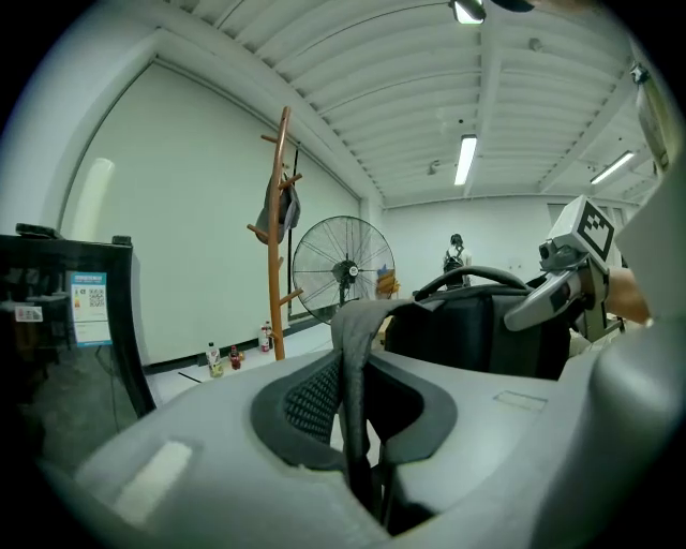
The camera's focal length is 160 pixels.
1. I'm trying to tell which is farther from the camera, the dark garment near [286, 204] or point [440, 256].
point [440, 256]
2. Which is farther from the spot the photo was taken from, point [221, 250] or point [369, 168]?
point [369, 168]
3. delta depth point [409, 181] vs point [340, 180] in centimetres?
47 cm
4. What's the depth of point [453, 164] in this frame in centimetres?
217 cm
5. distance from the dark garment near [286, 204] to point [473, 242] in centimetres?
367 cm
6. i need the depth for point [473, 242]
In centimetres, please.
281 cm
7. What's the spatial distance between point [340, 180] and point [409, 181] in centimetres?
151 cm
